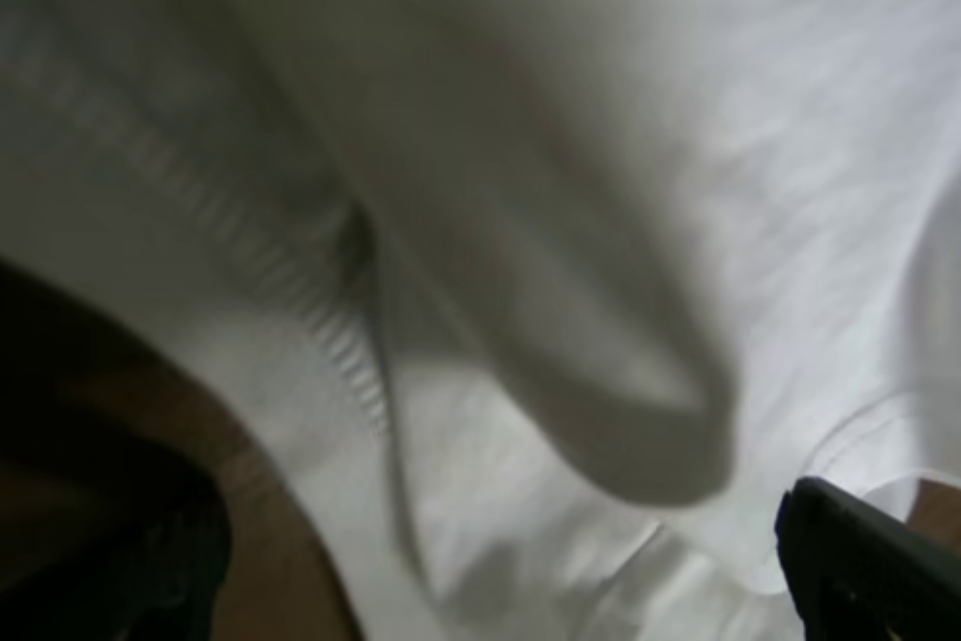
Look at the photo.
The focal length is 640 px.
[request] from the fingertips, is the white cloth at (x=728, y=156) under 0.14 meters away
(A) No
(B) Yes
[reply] (B) Yes
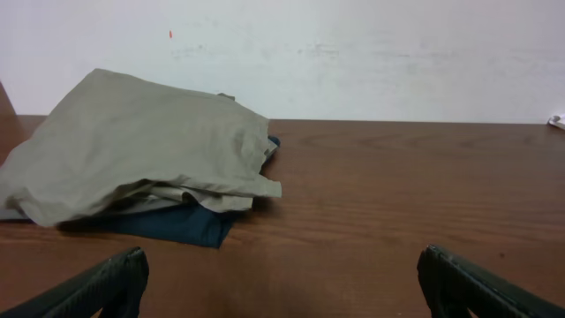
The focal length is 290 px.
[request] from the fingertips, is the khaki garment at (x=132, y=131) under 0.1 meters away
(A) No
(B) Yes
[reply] (A) No
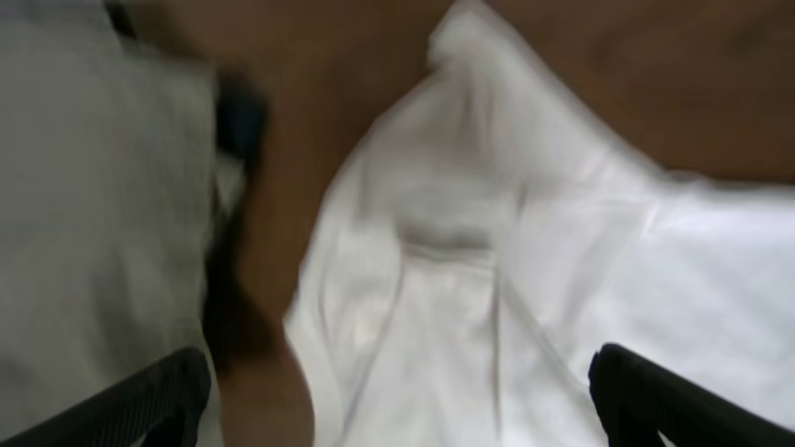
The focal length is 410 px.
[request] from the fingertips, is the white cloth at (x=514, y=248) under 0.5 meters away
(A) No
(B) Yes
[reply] (B) Yes
